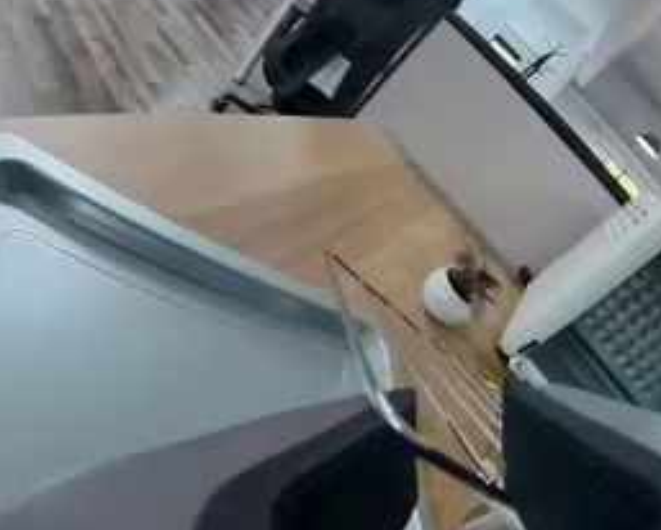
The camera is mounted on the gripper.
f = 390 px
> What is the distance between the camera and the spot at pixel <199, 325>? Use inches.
9.8 in
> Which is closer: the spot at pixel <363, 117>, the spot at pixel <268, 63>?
the spot at pixel <363, 117>
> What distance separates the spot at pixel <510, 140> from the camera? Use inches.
23.6 in
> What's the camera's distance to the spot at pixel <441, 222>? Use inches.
23.6 in
